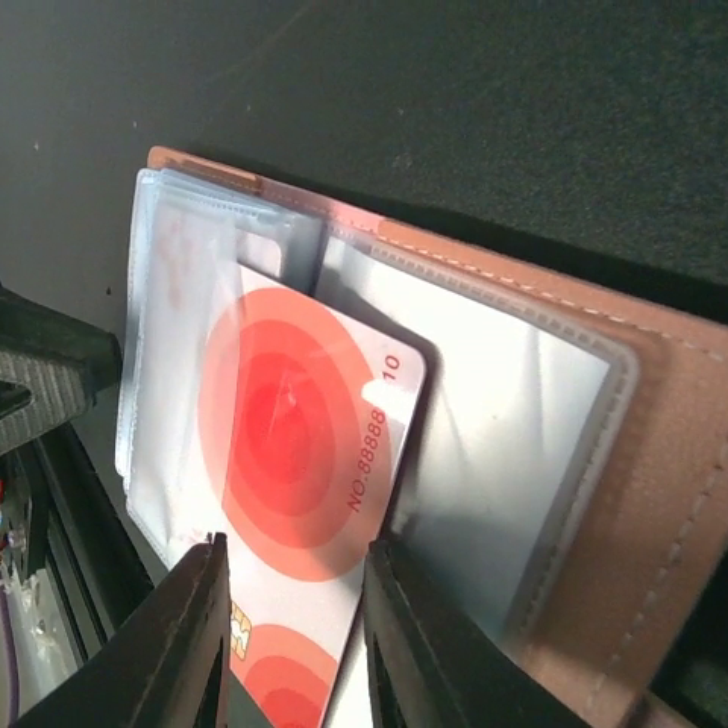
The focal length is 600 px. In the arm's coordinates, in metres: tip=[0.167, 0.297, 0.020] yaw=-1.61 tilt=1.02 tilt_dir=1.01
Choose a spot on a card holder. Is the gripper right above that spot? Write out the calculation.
Card holder: at (690, 454)
Going straight down, the gripper lands at: (338, 562)
Gap right in the image ≈ 0.050 m
Gap up in the image ≈ 0.024 m
Image right, in the arm's axes = (cos(yaw), sin(yaw)) = (cos(-1.61), sin(-1.61)) = (-0.039, -0.999)
Image up, in the arm's axes = (-sin(yaw), cos(yaw)) = (0.999, -0.039)
Move = gap right * image right + gap up * image up = 0.050 * (-0.039, -0.999) + 0.024 * (0.999, -0.039) = (0.022, -0.051) m
Goal = tip + move = (0.167, 0.297) + (0.022, -0.051) = (0.189, 0.246) m
Length of the move = sqrt(0.022^2 + (-0.051)^2) = 0.056 m
Lined up (within 0.02 m)? 0.056 >= 0.02, so no
